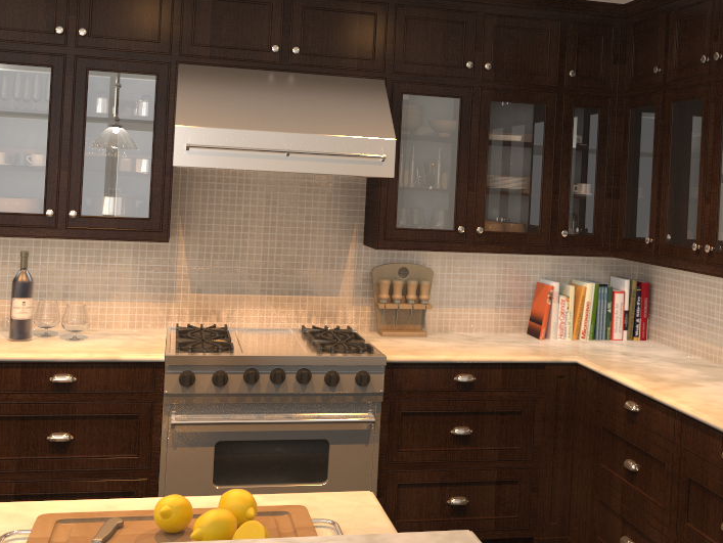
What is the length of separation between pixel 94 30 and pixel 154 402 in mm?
1599

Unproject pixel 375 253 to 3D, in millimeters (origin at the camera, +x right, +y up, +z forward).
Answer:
(72, 94, 4506)

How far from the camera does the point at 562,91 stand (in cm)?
430

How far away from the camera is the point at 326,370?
3.84 metres

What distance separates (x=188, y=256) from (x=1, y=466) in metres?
1.21

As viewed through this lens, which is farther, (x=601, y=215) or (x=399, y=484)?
(x=601, y=215)

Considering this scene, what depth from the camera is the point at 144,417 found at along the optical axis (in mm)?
3768

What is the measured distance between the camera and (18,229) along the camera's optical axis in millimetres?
3883

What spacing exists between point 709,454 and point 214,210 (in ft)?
7.96

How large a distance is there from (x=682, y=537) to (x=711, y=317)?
1.21 metres

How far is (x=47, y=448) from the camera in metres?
3.72

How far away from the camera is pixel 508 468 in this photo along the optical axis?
411cm

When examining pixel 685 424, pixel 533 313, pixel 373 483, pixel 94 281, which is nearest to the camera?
pixel 685 424

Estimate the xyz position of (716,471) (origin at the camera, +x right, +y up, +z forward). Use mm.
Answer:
(1193, -670, 3070)

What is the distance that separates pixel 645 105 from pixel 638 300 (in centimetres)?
104

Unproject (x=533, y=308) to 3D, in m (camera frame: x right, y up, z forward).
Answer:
(0.88, -0.19, 4.65)

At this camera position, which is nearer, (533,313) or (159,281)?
(159,281)

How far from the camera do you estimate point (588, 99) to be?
433 centimetres

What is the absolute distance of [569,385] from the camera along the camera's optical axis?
4.12m

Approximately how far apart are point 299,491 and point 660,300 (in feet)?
6.71

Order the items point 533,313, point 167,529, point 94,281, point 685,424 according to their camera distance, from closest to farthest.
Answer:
point 167,529, point 685,424, point 94,281, point 533,313

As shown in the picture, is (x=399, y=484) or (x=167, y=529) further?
(x=399, y=484)

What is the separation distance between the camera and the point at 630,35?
4267 millimetres
